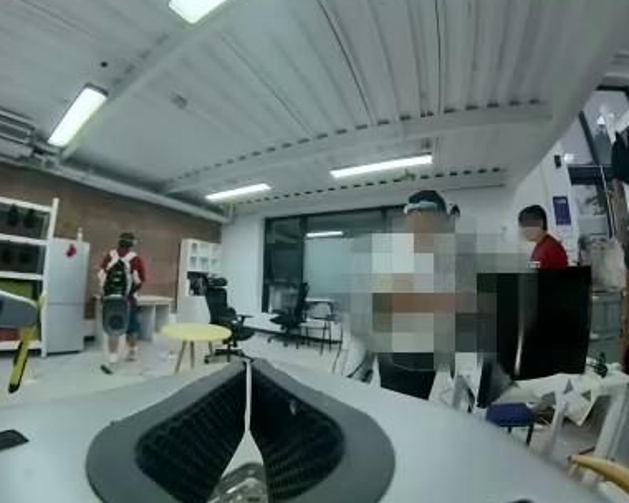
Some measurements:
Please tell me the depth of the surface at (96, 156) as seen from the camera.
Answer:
262cm.
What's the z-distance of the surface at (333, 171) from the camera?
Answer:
311cm.
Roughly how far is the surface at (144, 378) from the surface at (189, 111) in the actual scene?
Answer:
298cm.
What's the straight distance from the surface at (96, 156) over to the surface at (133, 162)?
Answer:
58cm.
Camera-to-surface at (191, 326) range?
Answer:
203cm.
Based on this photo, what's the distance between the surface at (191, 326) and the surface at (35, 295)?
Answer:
230cm.
